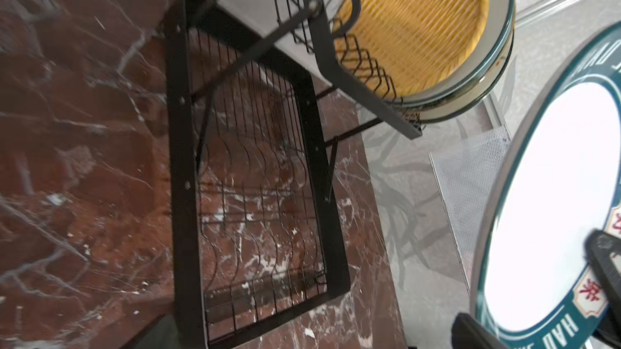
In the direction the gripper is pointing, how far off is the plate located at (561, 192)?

91 millimetres

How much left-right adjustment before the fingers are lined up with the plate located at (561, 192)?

161 millimetres right

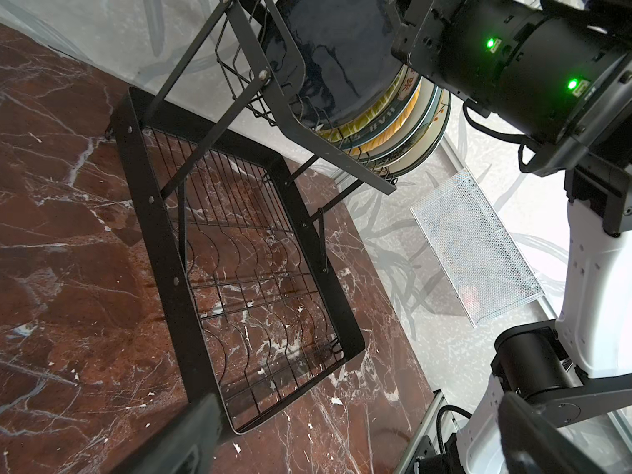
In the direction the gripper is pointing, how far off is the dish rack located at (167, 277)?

189 millimetres

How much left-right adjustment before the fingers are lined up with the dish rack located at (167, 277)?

201 millimetres left

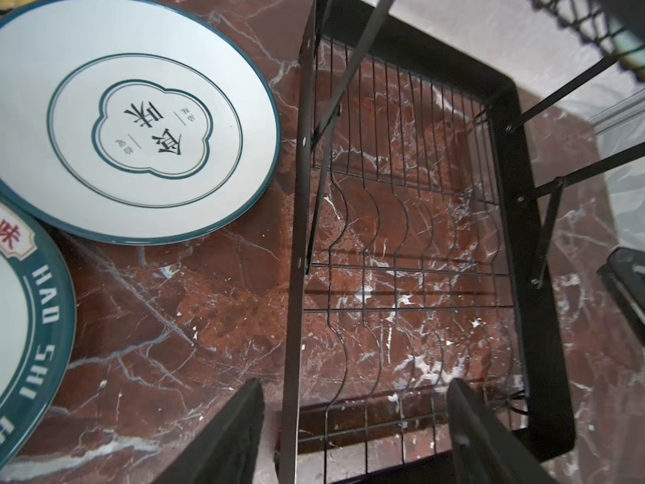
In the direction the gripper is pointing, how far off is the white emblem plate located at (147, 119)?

191 millimetres

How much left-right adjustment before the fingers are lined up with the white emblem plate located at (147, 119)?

178 millimetres left

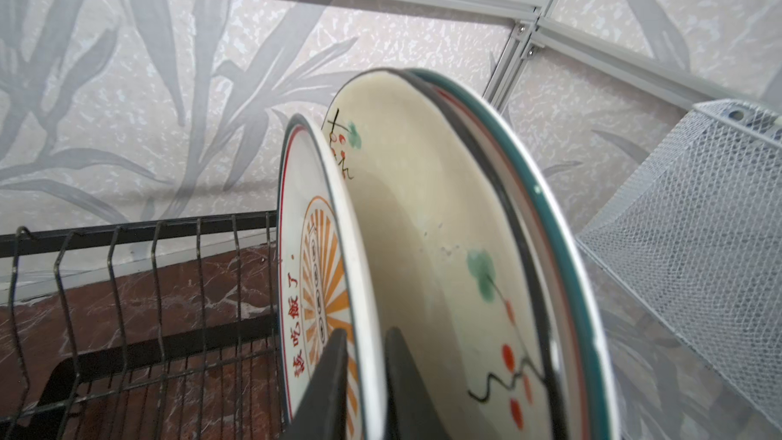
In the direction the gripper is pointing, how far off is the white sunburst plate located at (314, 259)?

72 millimetres

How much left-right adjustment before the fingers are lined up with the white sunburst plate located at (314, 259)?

31 millimetres left

